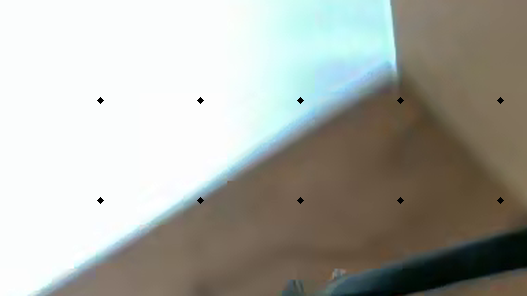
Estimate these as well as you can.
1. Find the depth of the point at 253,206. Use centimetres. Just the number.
44.7
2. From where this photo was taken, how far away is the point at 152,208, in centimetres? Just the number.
46.6
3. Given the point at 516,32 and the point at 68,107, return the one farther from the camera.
point at 68,107
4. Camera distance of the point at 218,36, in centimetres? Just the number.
35.7
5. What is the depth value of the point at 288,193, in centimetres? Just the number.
44.2
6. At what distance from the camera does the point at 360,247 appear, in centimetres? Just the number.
39.2
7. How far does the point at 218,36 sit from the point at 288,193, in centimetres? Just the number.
16.9
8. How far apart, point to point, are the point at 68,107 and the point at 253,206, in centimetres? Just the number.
19.0
